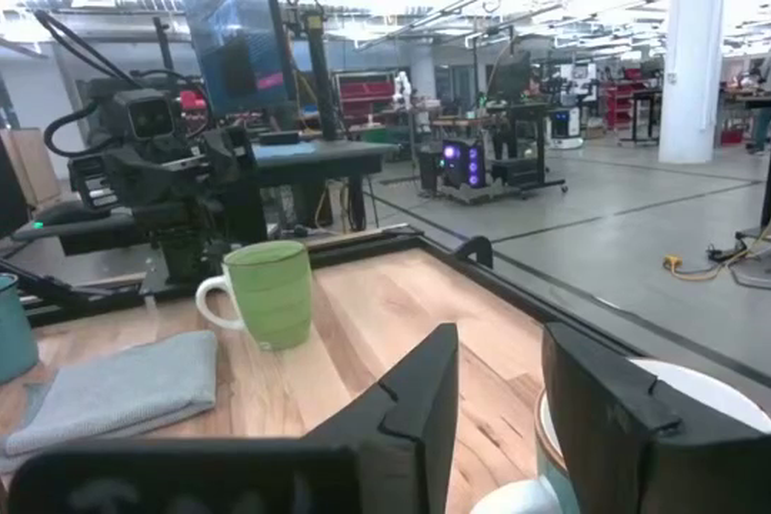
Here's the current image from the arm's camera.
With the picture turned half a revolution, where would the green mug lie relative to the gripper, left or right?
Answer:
right
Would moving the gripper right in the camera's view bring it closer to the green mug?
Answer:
no
